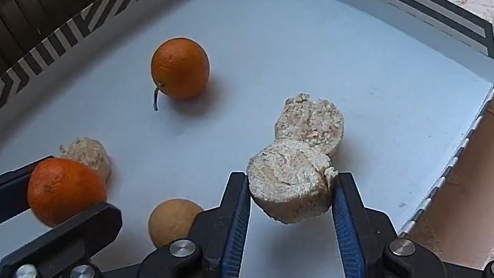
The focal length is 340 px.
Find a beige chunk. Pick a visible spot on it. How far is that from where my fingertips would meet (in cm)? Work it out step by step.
Where the fingertips would meet: pixel (287, 192), depth: about 12.9 cm
Beige chunk: pixel (311, 121), depth: about 14.4 cm
Forward = object depth - fingertip depth = 14.4 - 12.9 = 1.5 cm
Right of the fingertips: about 1.0 cm
Down from the fingertips: about -2.7 cm
Straight-line distance = sqrt(forward^2 + right^2 + down^2) = sqrt(1.5^2 + 1.0^2 + (-2.7)^2) = 3.2 cm
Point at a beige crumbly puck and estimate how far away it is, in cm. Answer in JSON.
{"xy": [86, 150], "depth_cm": 14.8}
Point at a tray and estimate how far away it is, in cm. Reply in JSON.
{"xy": [286, 15], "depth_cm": 21.9}
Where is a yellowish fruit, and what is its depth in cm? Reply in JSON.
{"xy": [171, 220], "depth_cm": 11.8}
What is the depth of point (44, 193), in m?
0.10
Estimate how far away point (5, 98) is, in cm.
17.0
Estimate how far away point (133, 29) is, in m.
0.23
